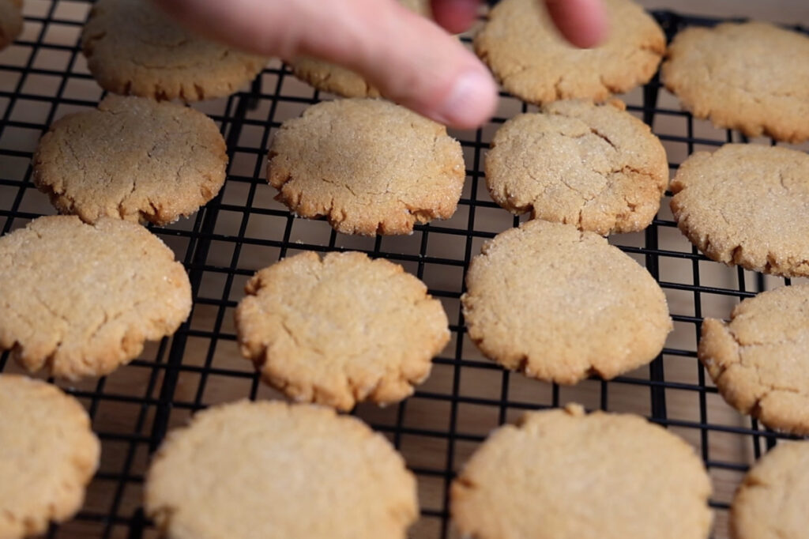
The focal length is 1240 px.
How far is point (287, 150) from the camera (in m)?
0.41
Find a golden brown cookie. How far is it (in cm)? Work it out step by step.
Position in the image: (340, 328)
Endpoints: (235, 316), (447, 341)
Size in the image = √((447 − 235)² + (341 − 316)²) = 213 px
Physical size ≈ 6.2 cm
Depth = focal length × physical size / size in the image = 1240 × 6.2 / 213 = 36.1 cm
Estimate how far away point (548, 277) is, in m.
0.38
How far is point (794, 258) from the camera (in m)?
0.39
